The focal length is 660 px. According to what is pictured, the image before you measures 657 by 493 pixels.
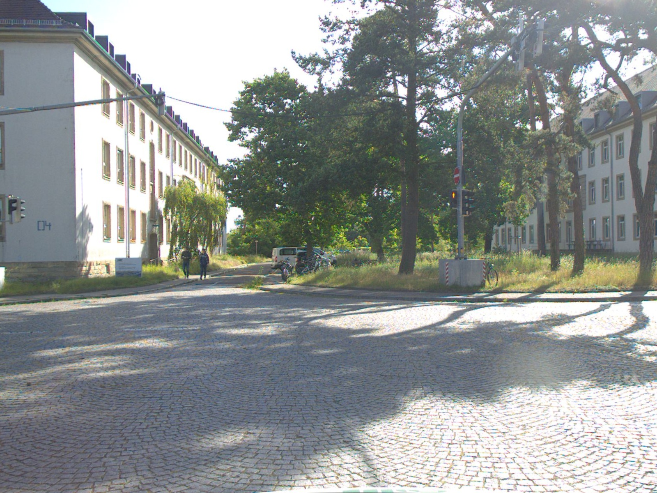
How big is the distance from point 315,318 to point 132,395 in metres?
7.91

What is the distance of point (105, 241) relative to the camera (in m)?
38.9

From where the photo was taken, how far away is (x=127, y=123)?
43.9 meters

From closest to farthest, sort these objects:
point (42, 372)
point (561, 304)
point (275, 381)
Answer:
point (275, 381) → point (42, 372) → point (561, 304)

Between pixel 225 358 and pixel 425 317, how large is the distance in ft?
20.9

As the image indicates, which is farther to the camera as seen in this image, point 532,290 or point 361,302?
point 532,290

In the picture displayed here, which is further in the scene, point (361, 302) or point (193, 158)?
point (193, 158)

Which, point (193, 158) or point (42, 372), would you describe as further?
point (193, 158)

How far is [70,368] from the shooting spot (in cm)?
911

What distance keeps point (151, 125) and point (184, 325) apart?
40.3m

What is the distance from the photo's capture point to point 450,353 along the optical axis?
9.80m

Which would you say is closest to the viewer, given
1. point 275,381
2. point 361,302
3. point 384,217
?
point 275,381

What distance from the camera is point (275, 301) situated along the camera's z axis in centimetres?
2050

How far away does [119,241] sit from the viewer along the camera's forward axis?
4165 centimetres

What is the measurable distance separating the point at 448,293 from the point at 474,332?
10.5 meters

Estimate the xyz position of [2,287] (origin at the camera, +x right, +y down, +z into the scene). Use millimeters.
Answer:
(-12135, 1469, 25349)

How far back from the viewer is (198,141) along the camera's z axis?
3113 inches

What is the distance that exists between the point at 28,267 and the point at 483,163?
2302cm

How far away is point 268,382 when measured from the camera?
782cm

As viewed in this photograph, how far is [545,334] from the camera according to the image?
11605 mm

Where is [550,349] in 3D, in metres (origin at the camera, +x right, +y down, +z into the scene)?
(3.43, 1.51, 10.11)

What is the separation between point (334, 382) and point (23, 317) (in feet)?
37.7

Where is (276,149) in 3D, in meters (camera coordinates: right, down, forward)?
(-3.26, -5.76, 41.43)
